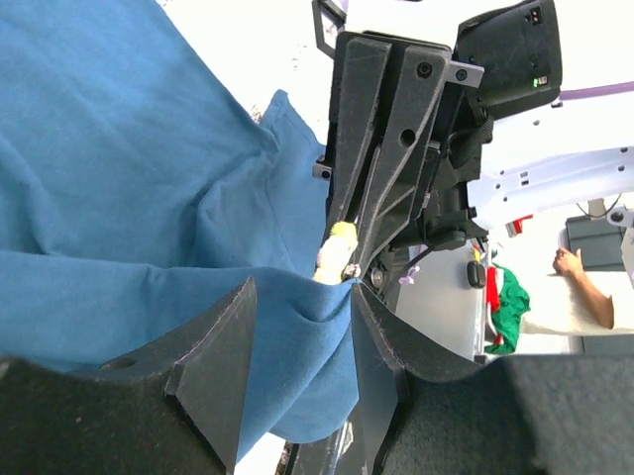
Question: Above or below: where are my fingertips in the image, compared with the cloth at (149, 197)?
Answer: below

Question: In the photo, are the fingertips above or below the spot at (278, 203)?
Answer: below

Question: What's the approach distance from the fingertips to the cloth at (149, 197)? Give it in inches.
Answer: 4.8 in

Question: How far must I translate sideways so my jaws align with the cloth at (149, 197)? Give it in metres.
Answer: 0.117 m left

